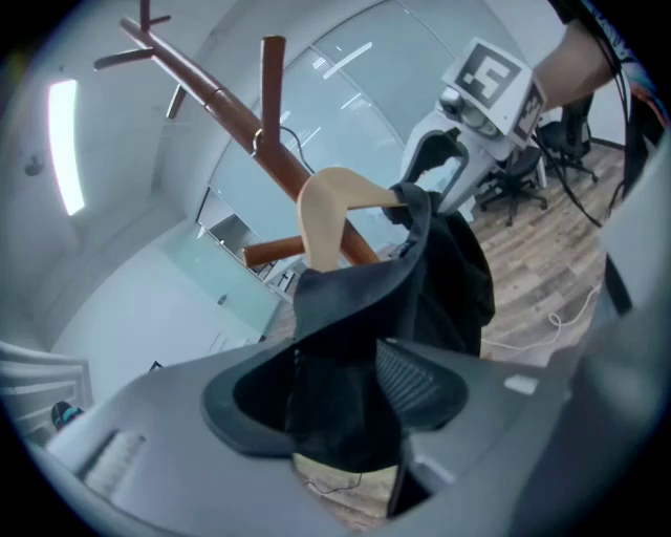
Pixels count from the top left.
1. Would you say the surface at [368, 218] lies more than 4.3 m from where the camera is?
no
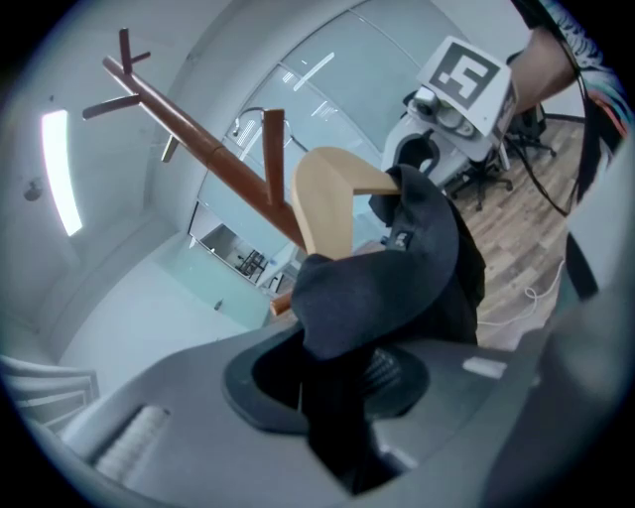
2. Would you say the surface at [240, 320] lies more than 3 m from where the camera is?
no
